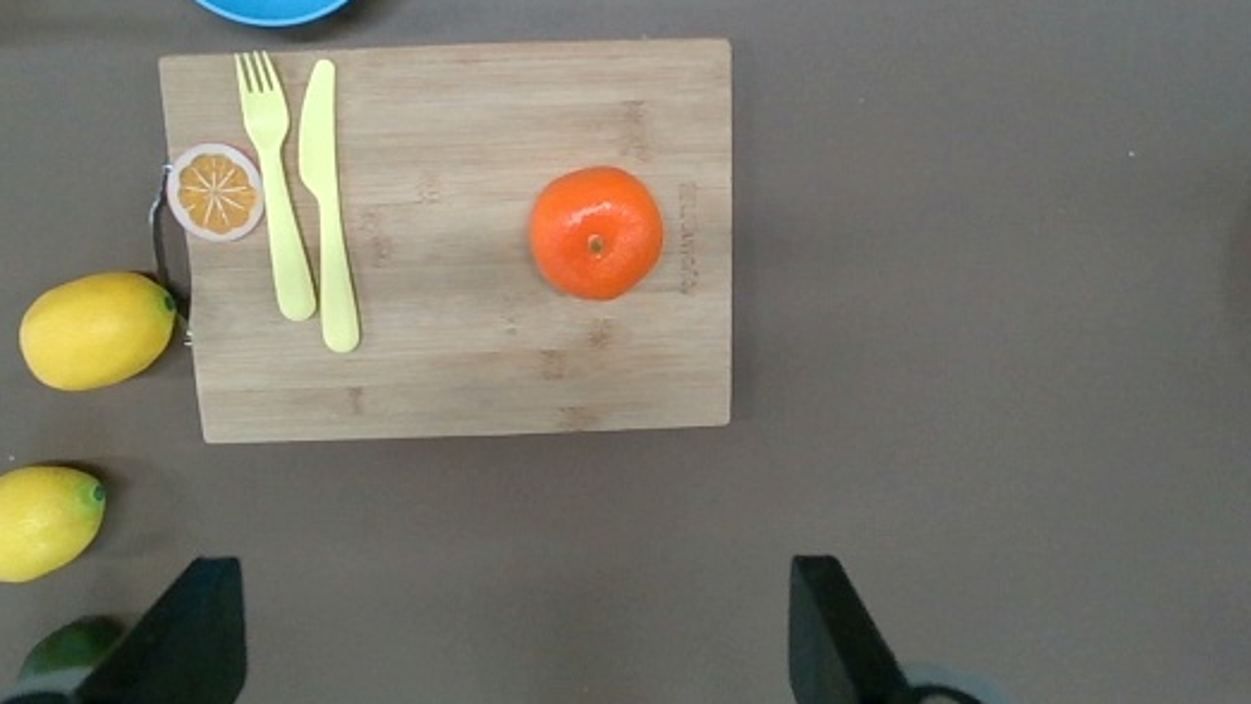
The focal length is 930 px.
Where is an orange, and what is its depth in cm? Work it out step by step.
Location: (599, 228)
Opposite edges: (529, 232), (661, 232)
Span in the image = 661 − 529 = 132 px
Actual span ≈ 7.1 cm
Distance = focal length × actual span / span in the image = 930 × 7.1 / 132 = 50.0 cm
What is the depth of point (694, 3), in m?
0.545
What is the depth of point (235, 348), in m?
0.560
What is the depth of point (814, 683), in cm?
13.3
